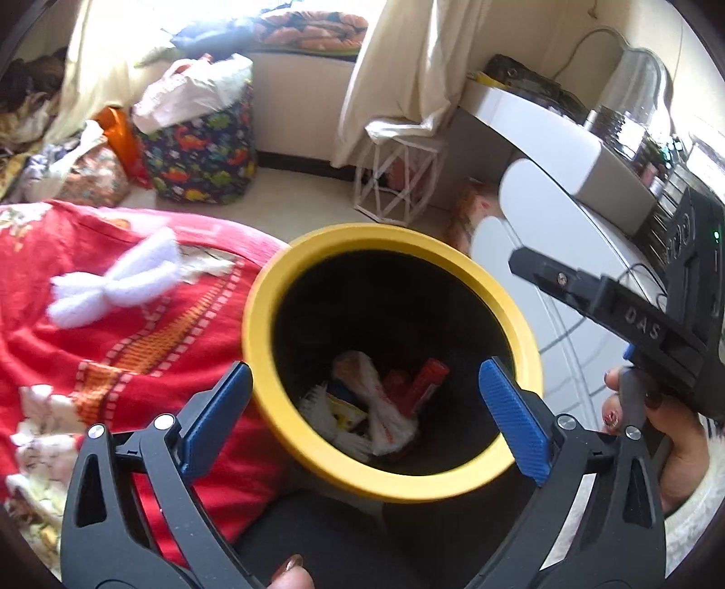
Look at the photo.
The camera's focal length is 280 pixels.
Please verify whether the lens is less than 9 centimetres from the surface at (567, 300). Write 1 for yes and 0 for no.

0

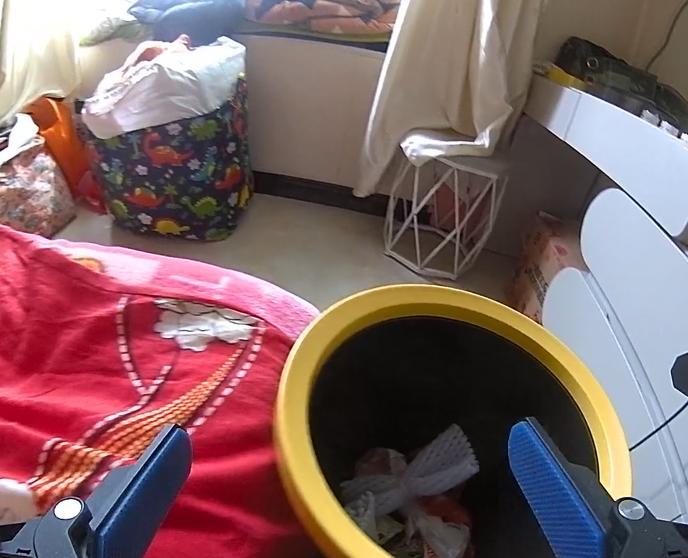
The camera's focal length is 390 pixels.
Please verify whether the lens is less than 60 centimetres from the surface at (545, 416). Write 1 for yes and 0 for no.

1

